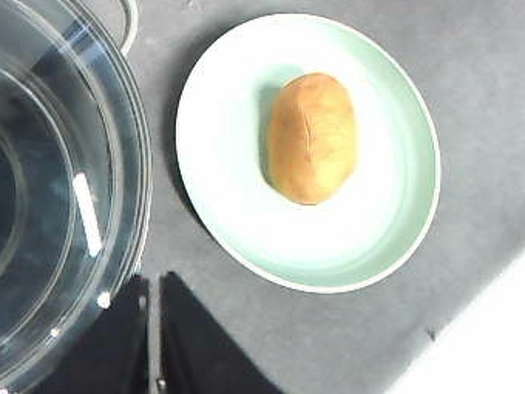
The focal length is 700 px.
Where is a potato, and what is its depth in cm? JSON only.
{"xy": [314, 121], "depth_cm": 47.2}
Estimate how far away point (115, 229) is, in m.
0.35
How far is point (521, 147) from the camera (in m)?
0.58
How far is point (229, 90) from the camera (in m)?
0.52
